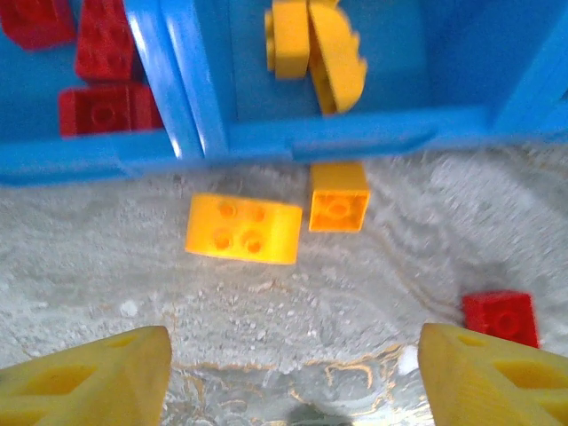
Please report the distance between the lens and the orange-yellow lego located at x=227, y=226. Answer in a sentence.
Measured from the camera, the orange-yellow lego located at x=227, y=226 is 7.1 inches away.

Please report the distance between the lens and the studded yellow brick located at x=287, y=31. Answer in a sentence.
Measured from the camera, the studded yellow brick located at x=287, y=31 is 7.6 inches away.

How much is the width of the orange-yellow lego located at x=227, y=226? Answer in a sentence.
For the orange-yellow lego located at x=227, y=226, the width is 1.2 inches.

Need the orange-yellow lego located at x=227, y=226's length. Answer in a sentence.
The length of the orange-yellow lego located at x=227, y=226 is about 2.4 inches.

